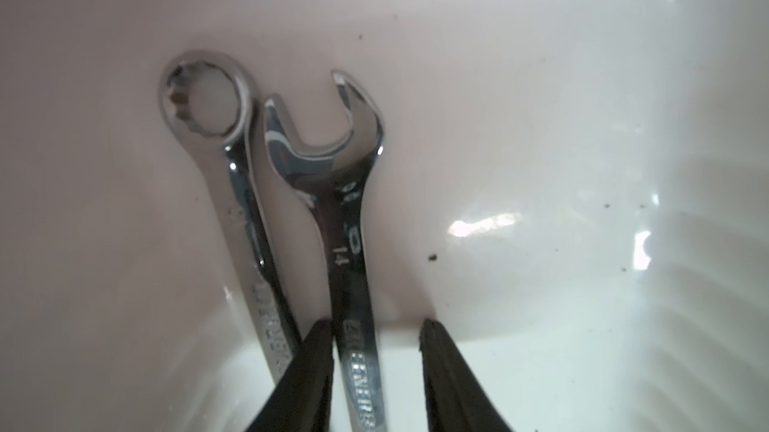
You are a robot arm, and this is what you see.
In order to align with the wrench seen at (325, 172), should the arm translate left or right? left
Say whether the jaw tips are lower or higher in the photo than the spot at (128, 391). higher
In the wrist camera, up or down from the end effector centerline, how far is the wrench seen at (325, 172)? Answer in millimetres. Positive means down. -53
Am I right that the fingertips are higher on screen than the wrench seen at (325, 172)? no
